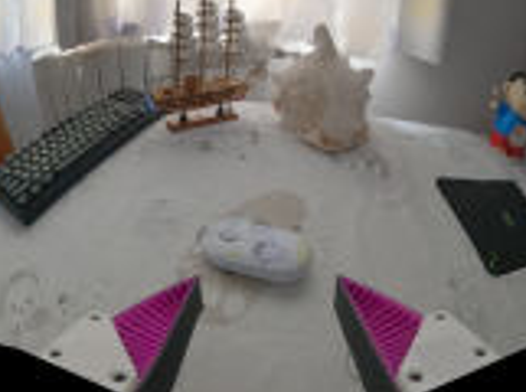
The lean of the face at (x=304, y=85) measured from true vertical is 23°.
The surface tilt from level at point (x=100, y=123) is 8°.
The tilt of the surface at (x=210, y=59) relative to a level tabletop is 85°.
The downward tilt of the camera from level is 40°.
